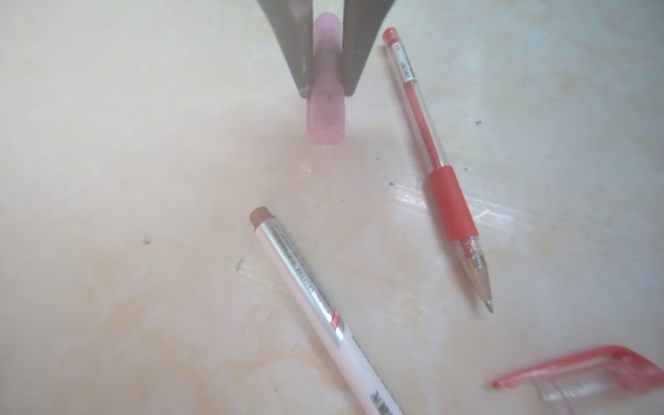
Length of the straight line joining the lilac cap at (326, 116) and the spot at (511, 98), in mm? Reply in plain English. A string stretched from the lilac cap at (326, 116) to the spot at (511, 98) would measure 106 mm.
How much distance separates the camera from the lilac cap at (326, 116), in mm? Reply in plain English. The distance between the lens and the lilac cap at (326, 116) is 78 mm.
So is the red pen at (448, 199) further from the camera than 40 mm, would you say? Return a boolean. True
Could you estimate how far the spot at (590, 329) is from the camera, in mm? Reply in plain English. The z-distance from the camera to the spot at (590, 329) is 85 mm.
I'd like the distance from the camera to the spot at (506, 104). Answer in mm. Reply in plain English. The spot at (506, 104) appears at a camera distance of 118 mm.
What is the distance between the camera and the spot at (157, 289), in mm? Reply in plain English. From where the picture was taken, the spot at (157, 289) is about 99 mm away.
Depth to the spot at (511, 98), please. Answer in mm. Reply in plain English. The distance between the lens and the spot at (511, 98) is 119 mm.
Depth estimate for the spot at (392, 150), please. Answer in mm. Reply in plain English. From where the picture was taken, the spot at (392, 150) is about 113 mm away.
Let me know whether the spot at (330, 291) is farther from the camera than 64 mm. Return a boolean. True
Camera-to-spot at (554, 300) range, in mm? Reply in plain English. Looking through the camera, the spot at (554, 300) is about 89 mm away.
